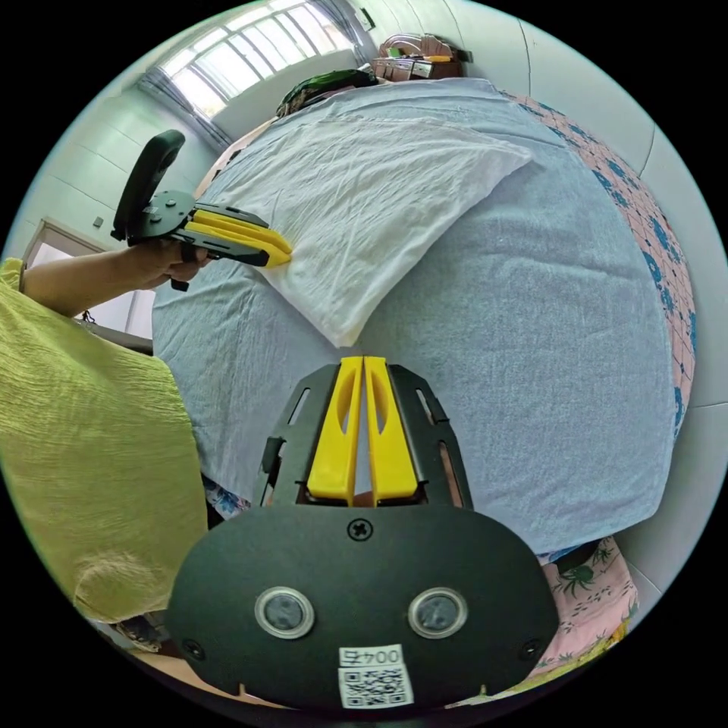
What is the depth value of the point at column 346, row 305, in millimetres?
208 millimetres
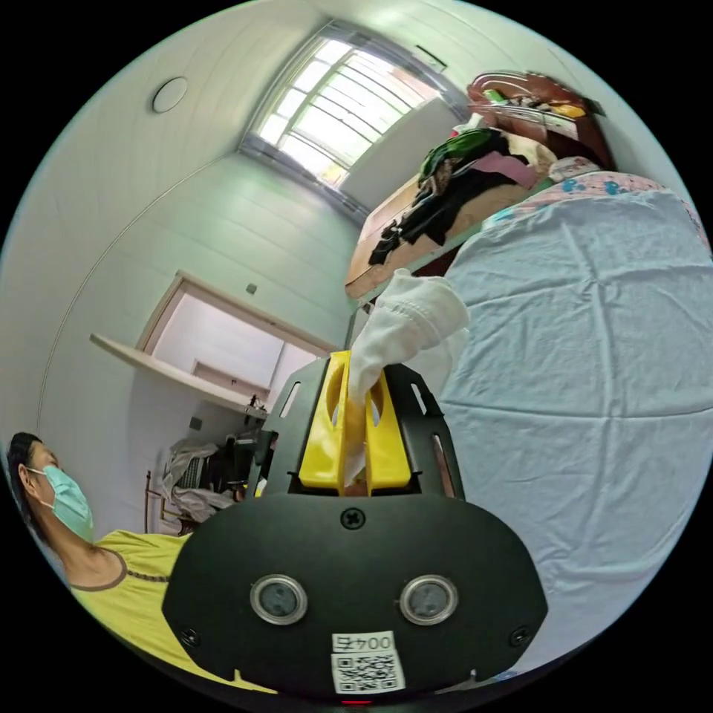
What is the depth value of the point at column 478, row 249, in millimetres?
547 millimetres
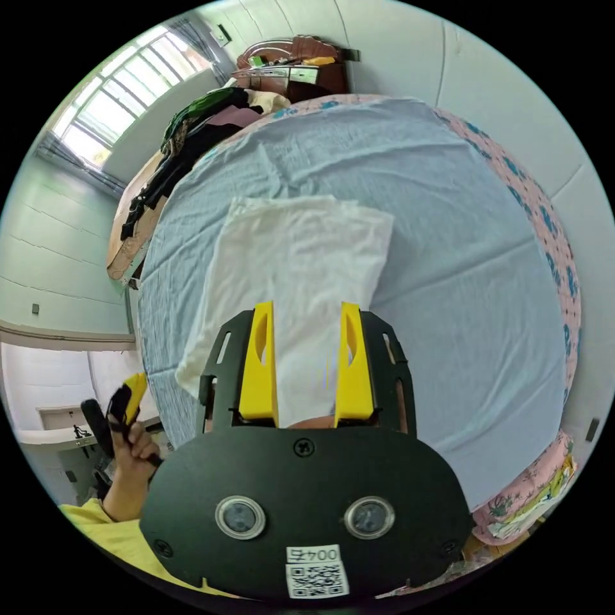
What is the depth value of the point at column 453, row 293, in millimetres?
225 millimetres
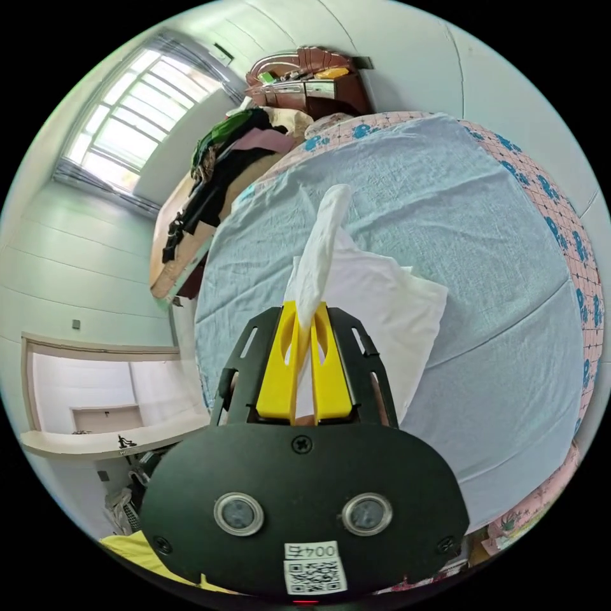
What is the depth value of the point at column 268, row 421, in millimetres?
59 millimetres
